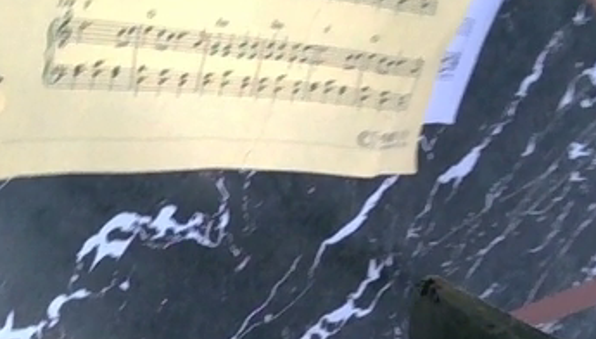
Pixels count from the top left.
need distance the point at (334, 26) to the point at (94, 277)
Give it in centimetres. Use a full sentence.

The point at (334, 26) and the point at (94, 277) are 13.7 cm apart.

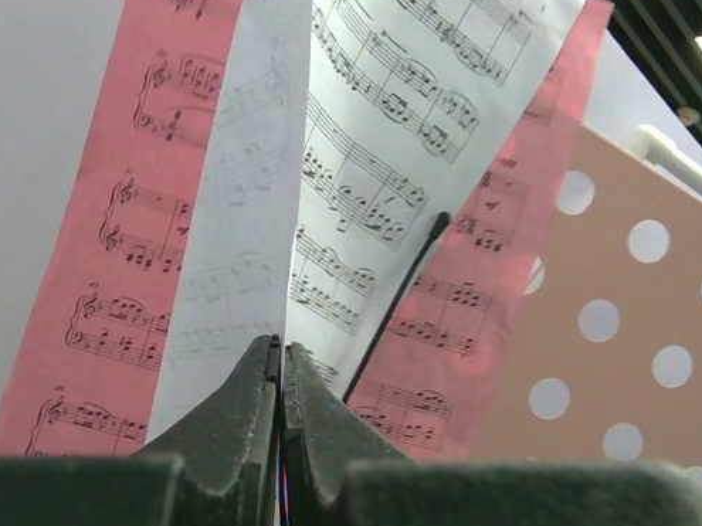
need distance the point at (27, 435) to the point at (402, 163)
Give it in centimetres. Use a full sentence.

The point at (27, 435) and the point at (402, 163) are 20.0 cm apart.

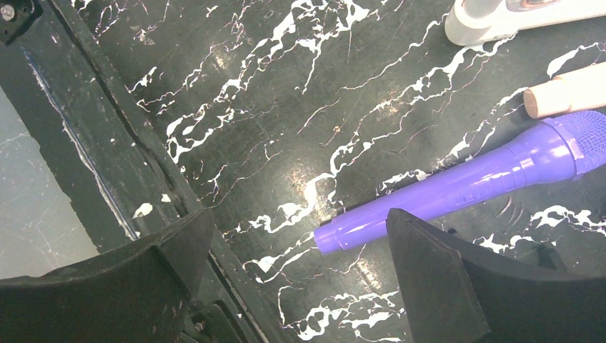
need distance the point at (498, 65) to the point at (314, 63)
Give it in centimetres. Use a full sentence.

The point at (498, 65) and the point at (314, 63) are 15.9 cm apart.

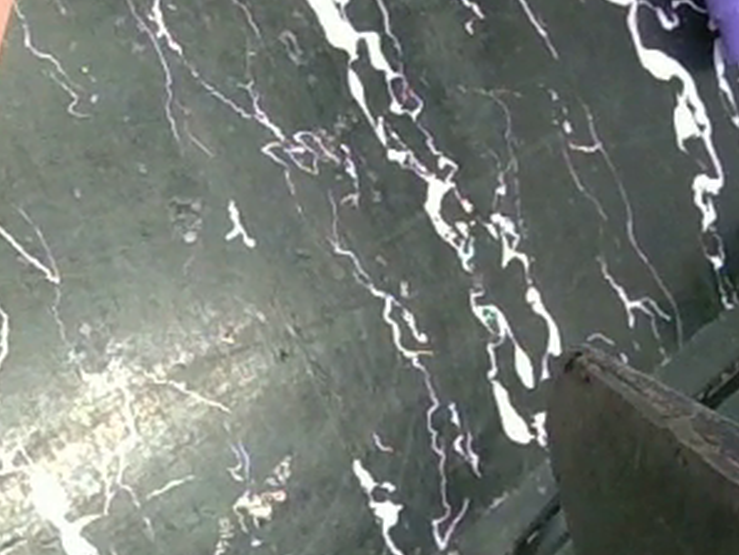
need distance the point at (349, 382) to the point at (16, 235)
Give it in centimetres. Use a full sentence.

The point at (349, 382) and the point at (16, 235) are 12.2 cm apart.

